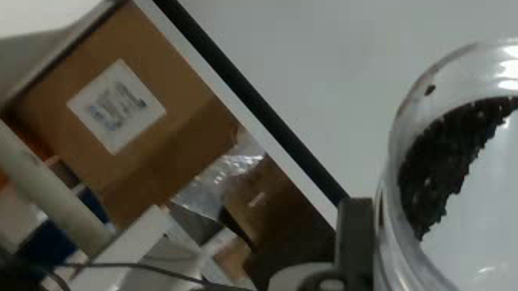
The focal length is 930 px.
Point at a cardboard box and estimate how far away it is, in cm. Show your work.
Pixel: (124, 111)
Edge pixels: (70, 54), (187, 181)
Span in pixels = sqrt((187 - 70)^2 + (181 - 54)^2) = 173 px
True span ≈ 23.6 cm
Distance from the camera = focal length * true span / span in pixels = 930 * 23.6 / 173 = 126.9 cm
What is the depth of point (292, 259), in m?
1.76
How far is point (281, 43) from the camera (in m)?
1.11
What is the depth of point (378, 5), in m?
1.07
